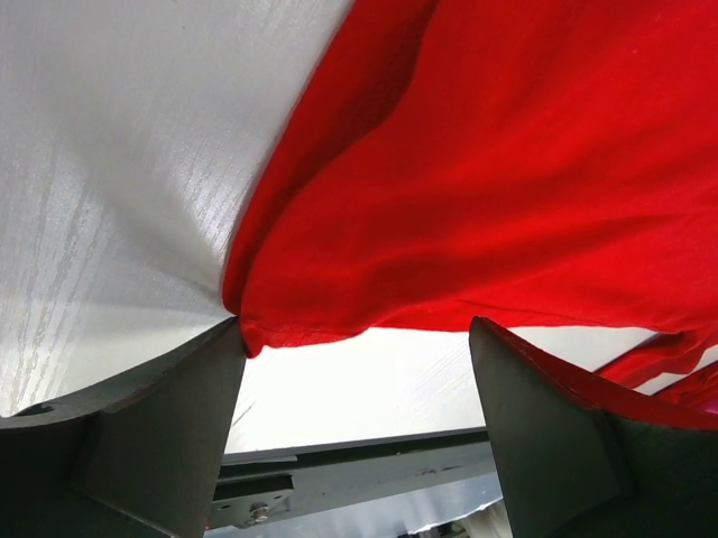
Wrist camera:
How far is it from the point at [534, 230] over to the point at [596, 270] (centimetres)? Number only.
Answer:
6.9
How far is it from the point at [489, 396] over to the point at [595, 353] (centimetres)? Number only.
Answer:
25.0
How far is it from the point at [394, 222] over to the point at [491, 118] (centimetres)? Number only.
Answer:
4.1
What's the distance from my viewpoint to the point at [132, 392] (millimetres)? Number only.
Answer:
83
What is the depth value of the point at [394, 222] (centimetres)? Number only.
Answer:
13.8
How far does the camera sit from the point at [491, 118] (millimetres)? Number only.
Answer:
115
